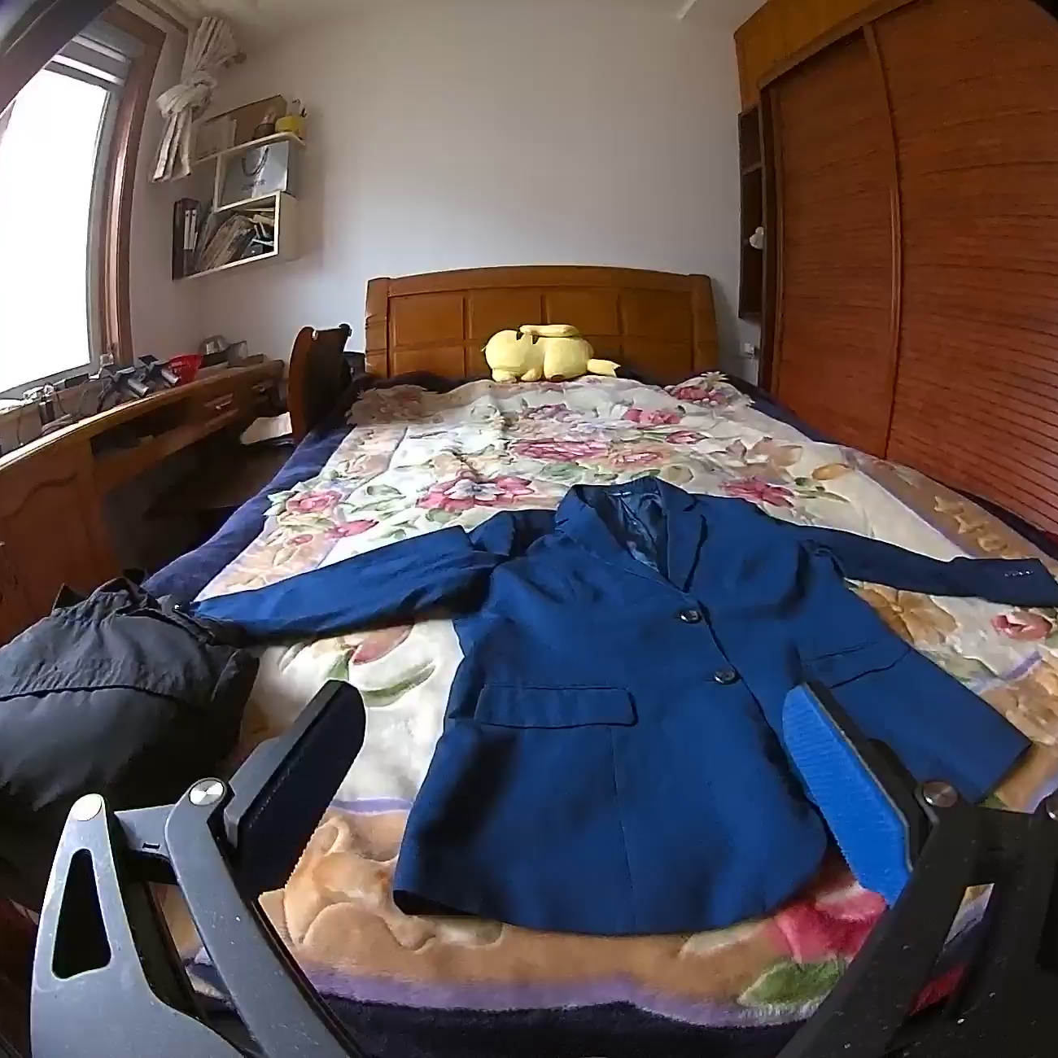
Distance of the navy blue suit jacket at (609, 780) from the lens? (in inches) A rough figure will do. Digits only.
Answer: 12
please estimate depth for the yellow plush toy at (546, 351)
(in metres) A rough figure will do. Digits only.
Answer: 1.64
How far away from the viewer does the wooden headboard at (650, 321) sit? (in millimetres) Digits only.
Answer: 1874
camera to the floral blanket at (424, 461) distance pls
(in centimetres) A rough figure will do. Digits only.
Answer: 106
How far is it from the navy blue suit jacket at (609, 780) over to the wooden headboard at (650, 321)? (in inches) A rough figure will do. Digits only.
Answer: 76
